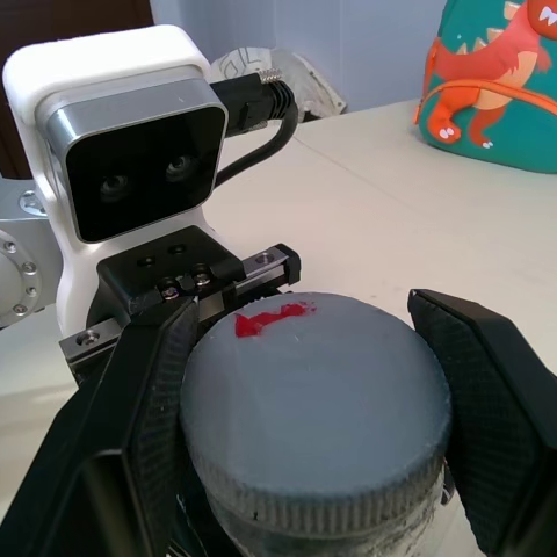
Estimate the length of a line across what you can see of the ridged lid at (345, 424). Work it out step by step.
Real size ≈ 4.4 cm
Endpoints: (182, 424), (449, 424)
Apparent size = 449 − 182 = 267 px
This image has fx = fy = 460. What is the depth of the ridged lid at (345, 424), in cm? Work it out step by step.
Depth = focal length × real size ÷ apparent size = 460 × 4.4 ÷ 267 = 7.6 cm
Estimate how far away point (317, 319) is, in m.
0.095
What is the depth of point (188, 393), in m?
0.081
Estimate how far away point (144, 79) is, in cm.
11.8
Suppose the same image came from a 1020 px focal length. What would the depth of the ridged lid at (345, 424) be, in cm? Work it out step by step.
Depth = focal length × real size ÷ apparent size = 1020 × 4.4 ÷ 267 = 16.8 cm
